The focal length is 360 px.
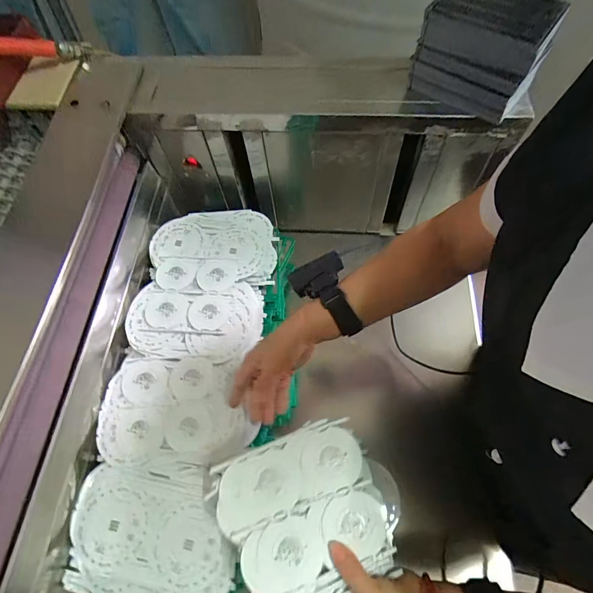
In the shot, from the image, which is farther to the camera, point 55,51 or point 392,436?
point 392,436

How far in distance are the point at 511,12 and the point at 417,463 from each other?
2.462 feet

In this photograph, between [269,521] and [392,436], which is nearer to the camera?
[269,521]

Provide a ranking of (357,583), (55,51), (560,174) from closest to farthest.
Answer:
(560,174) < (357,583) < (55,51)

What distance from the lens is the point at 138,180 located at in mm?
647

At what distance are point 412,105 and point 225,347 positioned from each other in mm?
453

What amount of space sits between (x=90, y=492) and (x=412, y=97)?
27.88 inches

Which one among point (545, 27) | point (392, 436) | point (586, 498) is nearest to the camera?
point (586, 498)

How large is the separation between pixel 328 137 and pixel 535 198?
35.8 centimetres

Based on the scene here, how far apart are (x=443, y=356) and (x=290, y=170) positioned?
0.467 m

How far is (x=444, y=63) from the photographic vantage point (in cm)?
49.9

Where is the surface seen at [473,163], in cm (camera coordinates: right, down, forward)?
(28.4, -21.1, 58.0)

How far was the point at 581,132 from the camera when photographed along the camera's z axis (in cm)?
26.1

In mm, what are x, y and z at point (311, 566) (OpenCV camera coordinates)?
(14, 271, 345)

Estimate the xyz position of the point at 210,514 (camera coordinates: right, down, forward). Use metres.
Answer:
(-0.108, 0.274, 0.436)

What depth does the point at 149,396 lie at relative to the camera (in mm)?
508

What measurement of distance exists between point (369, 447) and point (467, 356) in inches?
12.05

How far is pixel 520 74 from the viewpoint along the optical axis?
1.519 feet

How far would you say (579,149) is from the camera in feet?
0.877

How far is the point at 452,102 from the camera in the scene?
1.695 ft

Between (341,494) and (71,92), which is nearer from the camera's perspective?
(341,494)

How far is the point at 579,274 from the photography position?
21.2cm

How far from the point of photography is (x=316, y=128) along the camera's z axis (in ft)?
1.845
